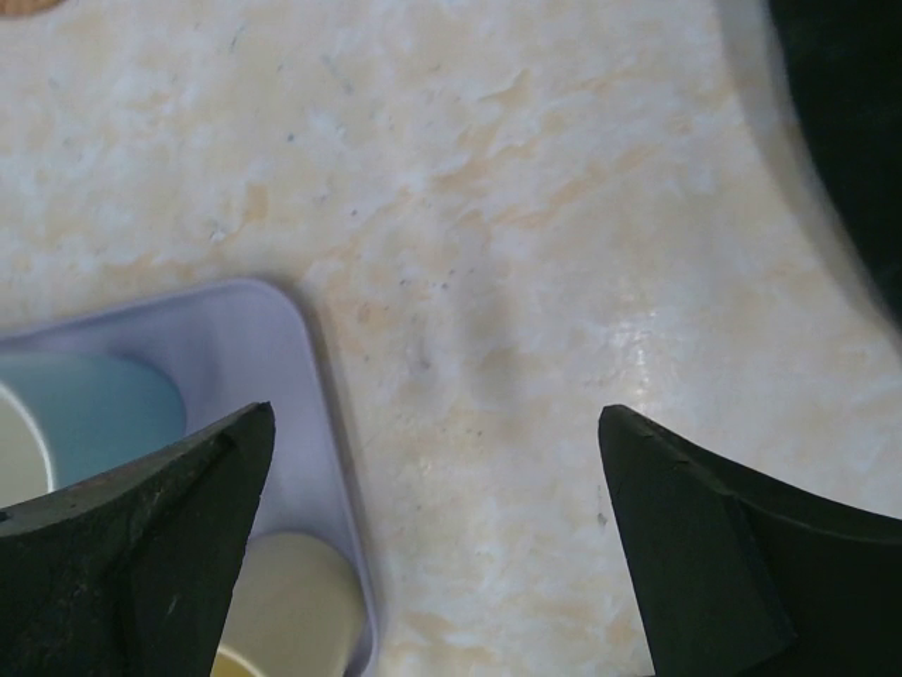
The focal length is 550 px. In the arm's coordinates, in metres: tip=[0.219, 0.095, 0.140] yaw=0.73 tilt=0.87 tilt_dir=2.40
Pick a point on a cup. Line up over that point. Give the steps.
Cup: at (79, 415)
Spot straight below the gripper: (468, 380)
Gap right in the picture ≈ -0.141 m
Gap up in the picture ≈ -0.009 m
Picture right, in the arm's axes = (cos(yaw), sin(yaw)) = (cos(0.73), sin(0.73)) = (0.745, 0.667)
Picture up, in the arm's axes = (-sin(yaw), cos(yaw)) = (-0.667, 0.745)
Move = gap right × picture right + gap up × picture up = -0.141 × (0.745, 0.667) + (-0.009) × (-0.667, 0.745) = (-0.099, -0.101) m
Target = tip + move = (0.219, 0.095) + (-0.099, -0.101) = (0.120, -0.006) m
Length of the move = √((-0.099)² + (-0.101)²) = 0.141 m
Lined up to begin with (within 0.02 m)? 0.141 ≥ 0.02, so no
